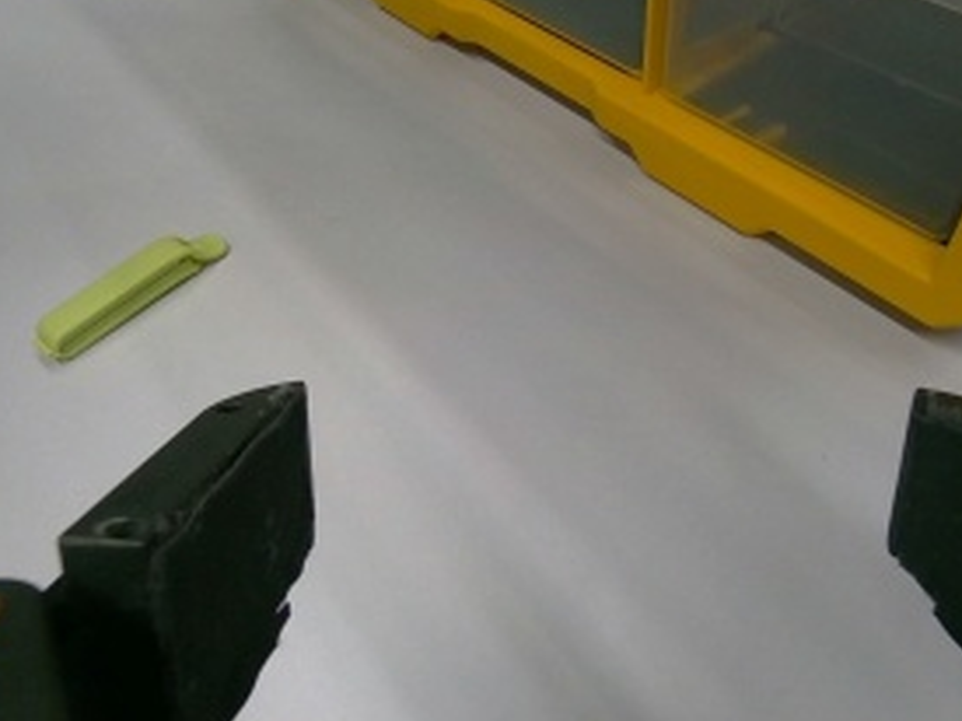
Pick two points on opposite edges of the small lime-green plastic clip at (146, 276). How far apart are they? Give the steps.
Actual size ≈ 6.6 cm
Opposite edges: (40, 348), (208, 235)
Size in pixels = √((208 − 40)² + (348 − 235)²) = 202 px
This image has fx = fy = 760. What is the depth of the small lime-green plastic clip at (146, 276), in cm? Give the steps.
Depth = focal length × actual size ÷ size in pixels = 760 × 6.6 ÷ 202 = 24.8 cm
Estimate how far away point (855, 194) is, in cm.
22.9
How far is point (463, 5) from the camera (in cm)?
32.7
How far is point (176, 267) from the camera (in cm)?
25.7
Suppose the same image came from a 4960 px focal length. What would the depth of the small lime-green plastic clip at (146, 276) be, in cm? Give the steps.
Depth = focal length × actual size ÷ size in pixels = 4960 × 6.6 ÷ 202 = 162.1 cm
